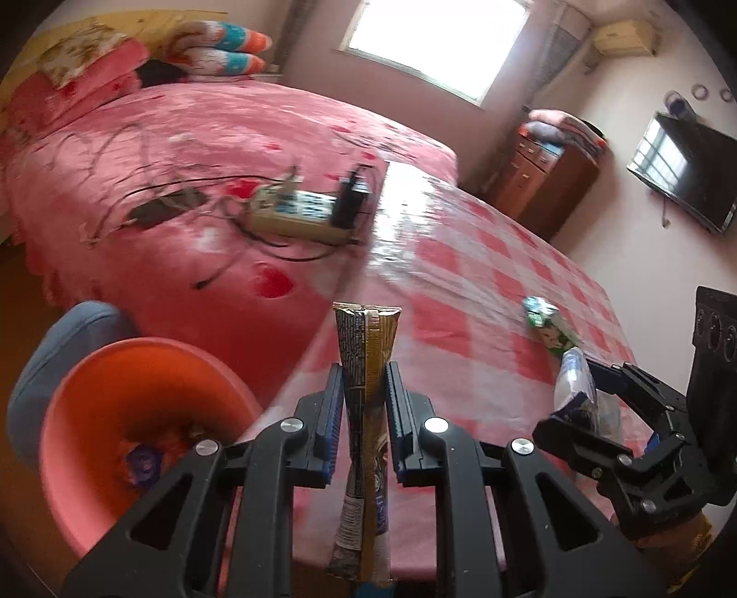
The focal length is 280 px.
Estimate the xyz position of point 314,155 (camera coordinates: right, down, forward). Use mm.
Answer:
(-125, -364, 635)

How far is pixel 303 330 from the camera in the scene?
0.281m

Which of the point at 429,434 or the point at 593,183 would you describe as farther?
the point at 593,183

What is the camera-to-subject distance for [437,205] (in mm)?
409

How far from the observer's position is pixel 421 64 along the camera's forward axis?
189.5 centimetres

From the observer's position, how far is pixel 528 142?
1646mm

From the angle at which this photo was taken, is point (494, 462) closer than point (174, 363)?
Yes

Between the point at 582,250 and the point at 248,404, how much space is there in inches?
65.39

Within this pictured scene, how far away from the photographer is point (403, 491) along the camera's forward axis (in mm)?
127

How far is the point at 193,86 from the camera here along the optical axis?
957 mm

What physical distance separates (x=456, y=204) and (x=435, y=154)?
851 mm

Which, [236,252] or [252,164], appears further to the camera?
[252,164]

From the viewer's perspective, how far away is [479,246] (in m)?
0.366

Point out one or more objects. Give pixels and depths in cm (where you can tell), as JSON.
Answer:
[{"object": "checked table", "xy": [461, 258], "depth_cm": 32.1}, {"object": "power strip", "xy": [295, 212], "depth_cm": 39.2}, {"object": "wall television", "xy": [682, 180]}, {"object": "pouch", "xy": [574, 382], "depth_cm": 10.5}, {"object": "pink bed", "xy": [184, 152], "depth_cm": 47.9}, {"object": "blue seat", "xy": [55, 354]}]

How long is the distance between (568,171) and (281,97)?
164.7 cm

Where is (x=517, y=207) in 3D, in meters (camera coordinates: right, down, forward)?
(0.980, -0.598, 1.553)

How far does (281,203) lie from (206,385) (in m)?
0.290

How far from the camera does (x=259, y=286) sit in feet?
0.968
